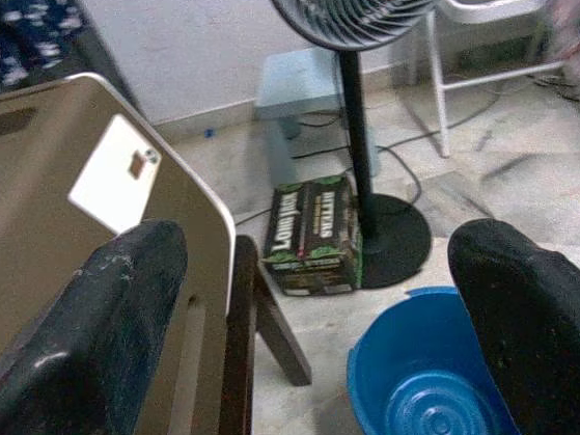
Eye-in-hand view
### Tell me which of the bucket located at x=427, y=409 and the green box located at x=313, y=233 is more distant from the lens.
the green box

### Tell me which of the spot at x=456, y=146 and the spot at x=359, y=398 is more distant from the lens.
the spot at x=456, y=146

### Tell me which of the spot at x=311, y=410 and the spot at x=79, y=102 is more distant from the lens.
the spot at x=311, y=410

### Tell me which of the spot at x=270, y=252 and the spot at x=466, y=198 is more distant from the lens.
the spot at x=466, y=198

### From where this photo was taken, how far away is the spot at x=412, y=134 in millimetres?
1249 mm

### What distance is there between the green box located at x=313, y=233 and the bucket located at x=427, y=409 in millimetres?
388 mm

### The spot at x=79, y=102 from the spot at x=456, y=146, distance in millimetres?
1082 mm

